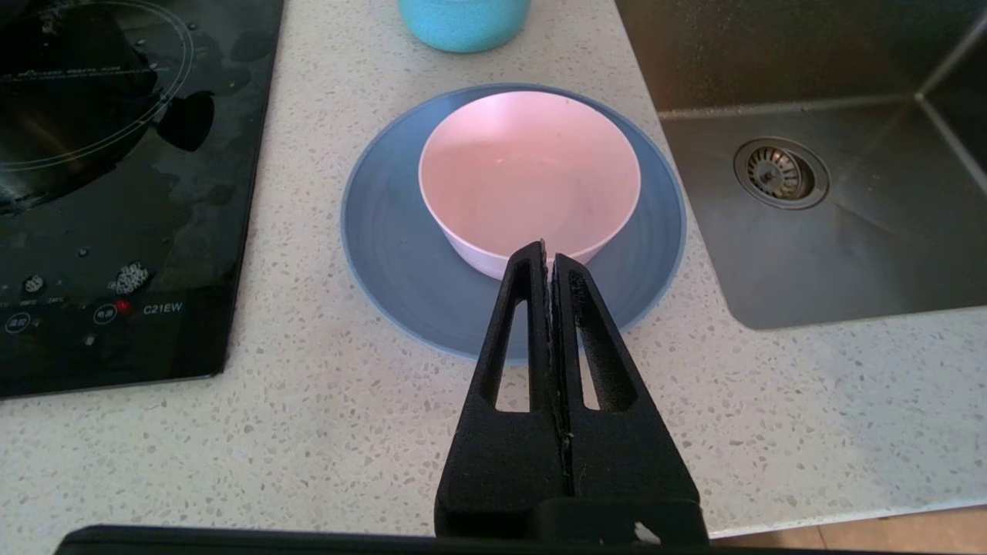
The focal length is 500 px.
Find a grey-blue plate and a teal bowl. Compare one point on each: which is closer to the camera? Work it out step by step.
Grey-blue plate: at (386, 253), depth ≈ 28.8 cm
Teal bowl: at (463, 24), depth ≈ 36.8 cm
Depths: 28.8 < 36.8
Closer to the camera: grey-blue plate
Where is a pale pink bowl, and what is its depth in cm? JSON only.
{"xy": [530, 173], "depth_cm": 31.9}
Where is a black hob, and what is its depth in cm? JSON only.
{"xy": [116, 193], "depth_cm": 32.1}
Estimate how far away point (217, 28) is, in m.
0.403
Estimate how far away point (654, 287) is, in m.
0.258
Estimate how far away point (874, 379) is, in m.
0.272
